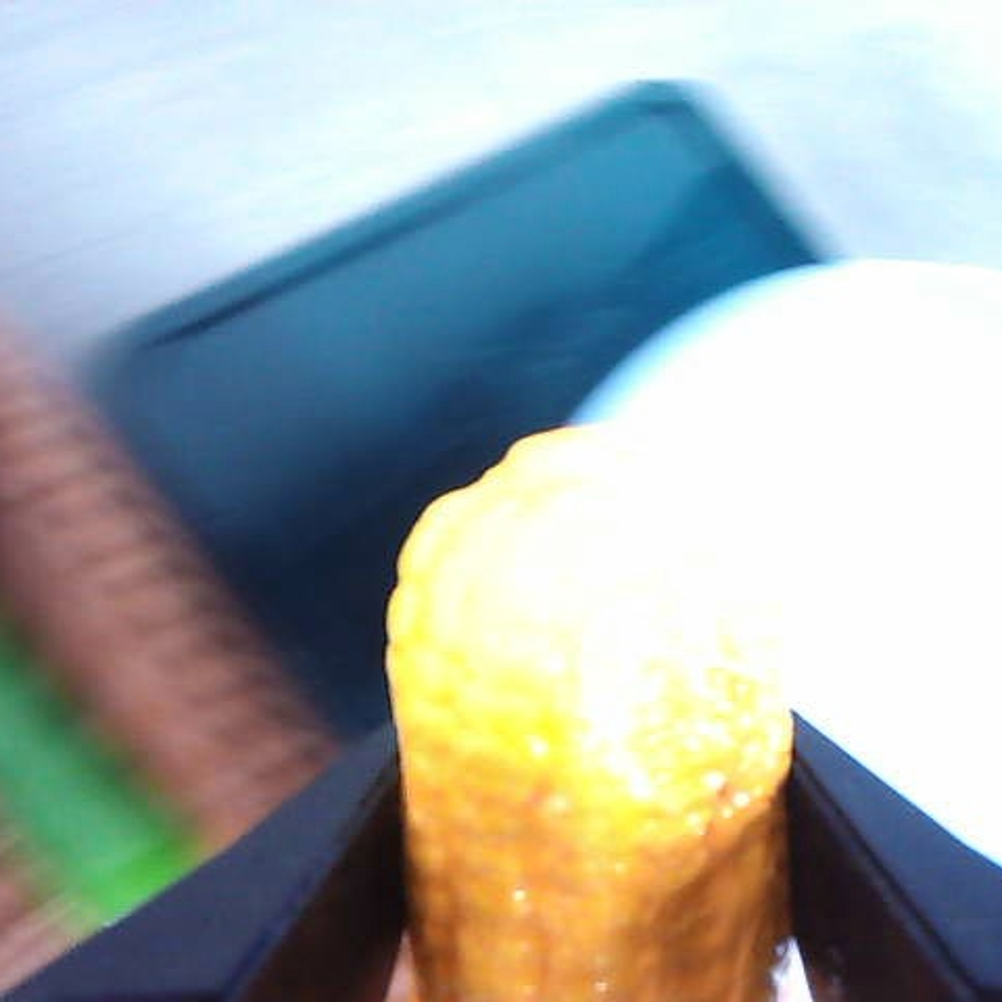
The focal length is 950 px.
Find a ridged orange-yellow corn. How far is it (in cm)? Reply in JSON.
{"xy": [593, 721], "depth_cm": 8.0}
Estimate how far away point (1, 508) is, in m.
0.24
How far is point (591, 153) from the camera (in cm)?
39.3
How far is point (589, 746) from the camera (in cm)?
8.0
